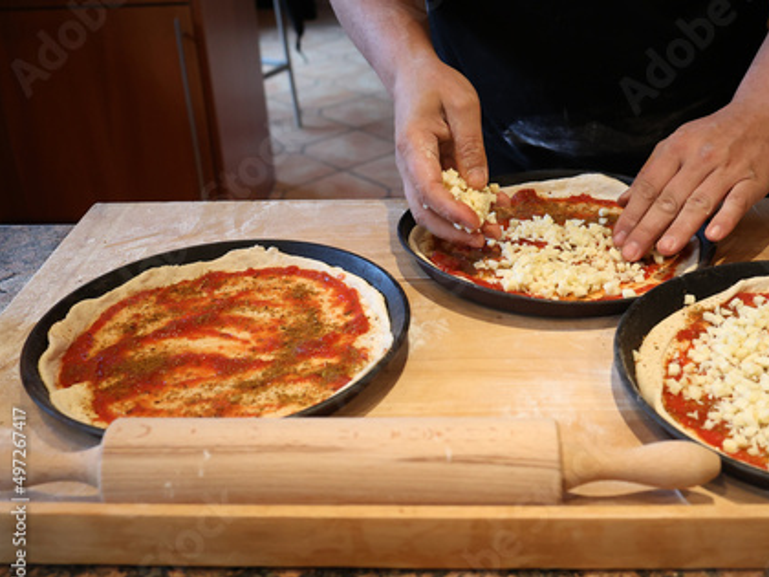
**Which one is closer to the lens, the rolling pin or the round pizza pan at (207, 255), in this image?**
The rolling pin, I think.

**how long the pizza with sauce only at (218, 339) in real life
Give it in inches.**
10.1 inches or so.

**What's the real length of the rolling pin, longest dimension (inches)?**
I'd guess 15.7 inches.

**How long is the round pizza pan at (207, 255) at its longest point (inches)?**
close to 11.3 inches

